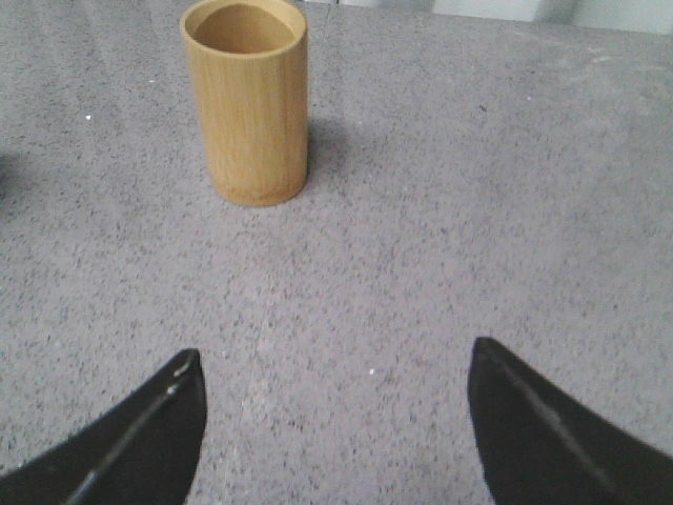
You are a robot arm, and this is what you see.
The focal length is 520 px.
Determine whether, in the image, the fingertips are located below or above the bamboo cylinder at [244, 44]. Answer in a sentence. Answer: In the image, the fingertips are below the bamboo cylinder at [244, 44].
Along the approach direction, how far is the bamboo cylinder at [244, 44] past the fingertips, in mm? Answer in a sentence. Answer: Depth-wise, along the approach, the bamboo cylinder at [244, 44] lies in front of the fingers by 289 mm.
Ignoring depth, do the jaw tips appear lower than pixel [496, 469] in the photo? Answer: No.
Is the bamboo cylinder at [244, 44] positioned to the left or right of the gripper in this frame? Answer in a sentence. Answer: To bring the tool in line with the bamboo cylinder at [244, 44], nudge it left.
